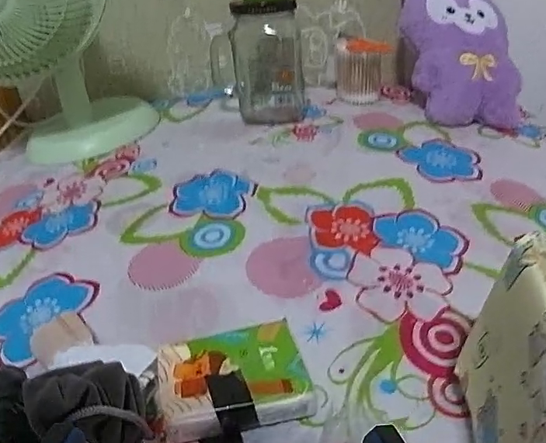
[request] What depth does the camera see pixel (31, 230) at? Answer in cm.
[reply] 39.4
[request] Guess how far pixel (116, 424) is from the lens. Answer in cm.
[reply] 18.1
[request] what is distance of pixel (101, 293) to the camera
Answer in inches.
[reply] 12.2
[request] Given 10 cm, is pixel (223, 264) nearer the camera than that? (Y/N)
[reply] N.
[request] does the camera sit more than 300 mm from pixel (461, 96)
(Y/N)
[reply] Y.
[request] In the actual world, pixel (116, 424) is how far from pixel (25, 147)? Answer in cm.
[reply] 51.1
